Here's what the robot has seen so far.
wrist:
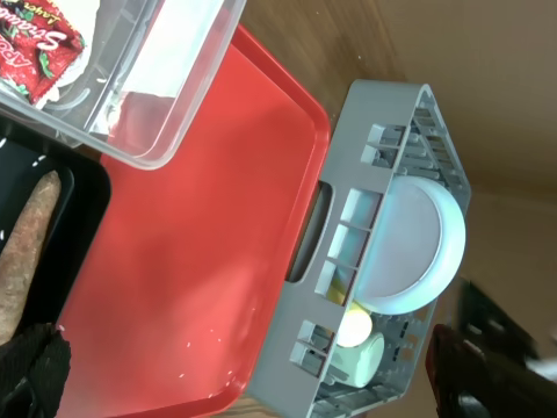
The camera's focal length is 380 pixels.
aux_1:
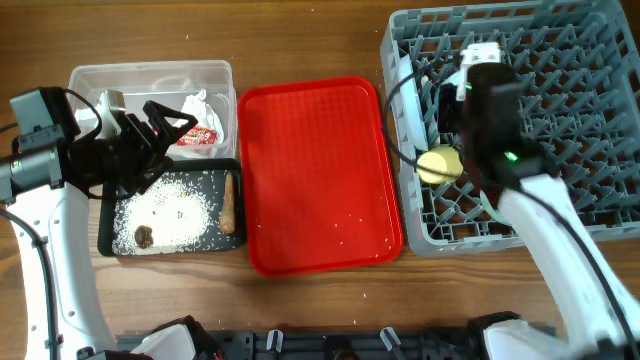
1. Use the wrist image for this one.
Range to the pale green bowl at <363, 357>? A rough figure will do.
583mm
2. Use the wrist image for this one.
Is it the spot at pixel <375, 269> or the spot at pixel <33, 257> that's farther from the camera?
the spot at pixel <375, 269>
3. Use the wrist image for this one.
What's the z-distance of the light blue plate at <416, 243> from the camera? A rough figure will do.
445mm
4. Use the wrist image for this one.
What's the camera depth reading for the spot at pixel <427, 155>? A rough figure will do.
704mm
